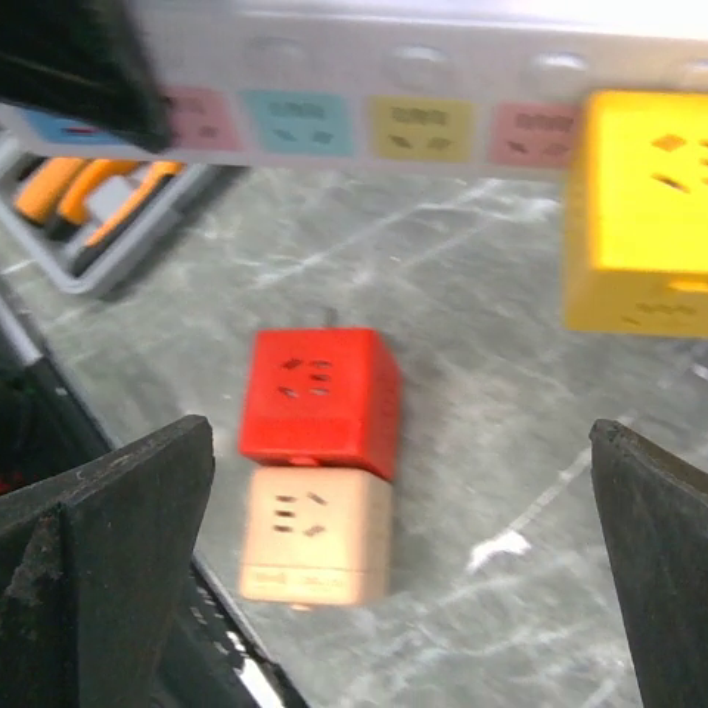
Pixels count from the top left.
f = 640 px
### Cropping steadily from the right border, which object starts losing pixels first: the red cube at (x=322, y=387) or the yellow plug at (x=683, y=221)?
The yellow plug

### In a horizontally mirrored copy of this shot, the yellow plug sits on which side of the red cube at (x=322, y=387), left or right?
Left

### Is the sign of range_to(the red cube at (x=322, y=387)) minus range_to(the yellow plug) positive or negative?
Positive

### Moving your eyes upward from the bottom of the picture, which do you hit first: the yellow plug or the red cube at (x=322, y=387)?
The red cube

### If a ripple spread out evenly in all directions from the camera, which object would it pass second, the red cube at (x=322, y=387) or the yellow plug?
The red cube

